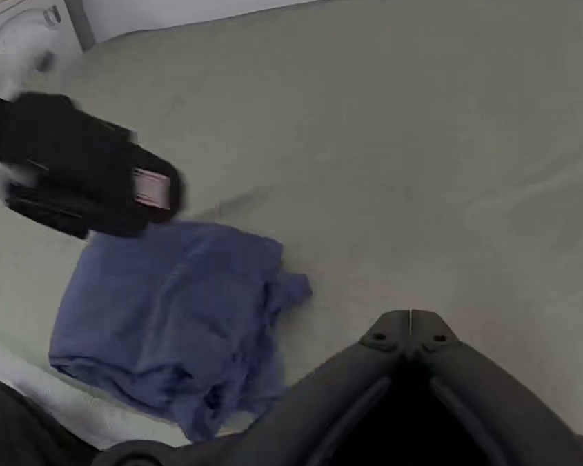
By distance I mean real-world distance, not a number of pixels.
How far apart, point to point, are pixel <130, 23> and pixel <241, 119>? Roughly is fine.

Approximately 123 centimetres

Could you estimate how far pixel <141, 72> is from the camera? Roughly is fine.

Approximately 92 centimetres

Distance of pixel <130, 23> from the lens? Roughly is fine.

Approximately 141 centimetres

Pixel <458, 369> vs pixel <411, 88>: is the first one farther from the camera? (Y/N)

N

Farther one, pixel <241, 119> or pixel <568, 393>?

Pixel <241, 119>

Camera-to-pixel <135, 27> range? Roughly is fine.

Approximately 142 centimetres

